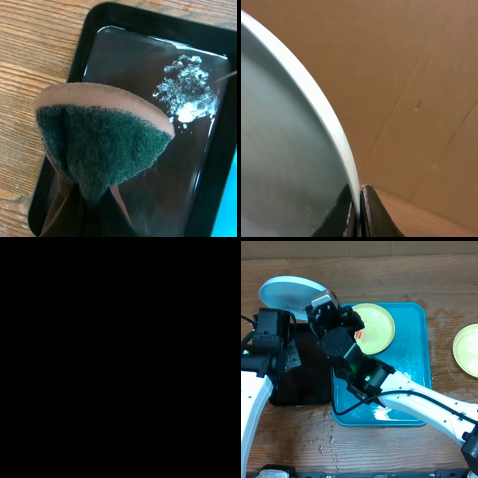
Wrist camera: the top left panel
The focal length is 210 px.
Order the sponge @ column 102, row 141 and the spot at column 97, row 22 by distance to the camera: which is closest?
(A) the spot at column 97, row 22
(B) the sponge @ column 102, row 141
B
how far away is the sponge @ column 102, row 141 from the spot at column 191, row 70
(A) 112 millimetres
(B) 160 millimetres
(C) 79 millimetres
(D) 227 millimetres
D
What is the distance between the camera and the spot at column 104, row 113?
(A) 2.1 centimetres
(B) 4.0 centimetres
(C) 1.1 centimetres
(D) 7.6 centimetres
D
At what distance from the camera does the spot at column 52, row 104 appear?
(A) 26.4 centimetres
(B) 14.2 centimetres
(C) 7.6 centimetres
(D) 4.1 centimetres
C
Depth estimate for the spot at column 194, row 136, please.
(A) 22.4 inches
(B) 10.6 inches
B
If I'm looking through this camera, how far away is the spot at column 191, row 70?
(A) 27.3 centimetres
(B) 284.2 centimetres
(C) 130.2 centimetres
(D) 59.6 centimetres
A
